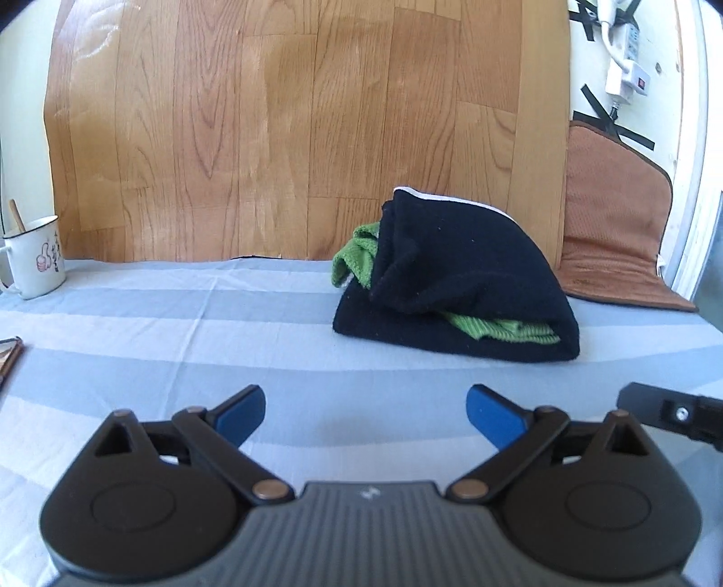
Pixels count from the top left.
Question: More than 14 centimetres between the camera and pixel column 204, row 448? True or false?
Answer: false

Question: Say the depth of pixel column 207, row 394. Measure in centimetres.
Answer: 18.6 centimetres

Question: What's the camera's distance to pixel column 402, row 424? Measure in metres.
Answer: 0.183 metres

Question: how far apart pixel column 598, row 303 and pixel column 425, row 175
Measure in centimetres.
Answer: 27.7 centimetres

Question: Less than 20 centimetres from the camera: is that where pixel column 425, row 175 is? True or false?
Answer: false

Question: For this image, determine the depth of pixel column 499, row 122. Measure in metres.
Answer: 0.370 metres

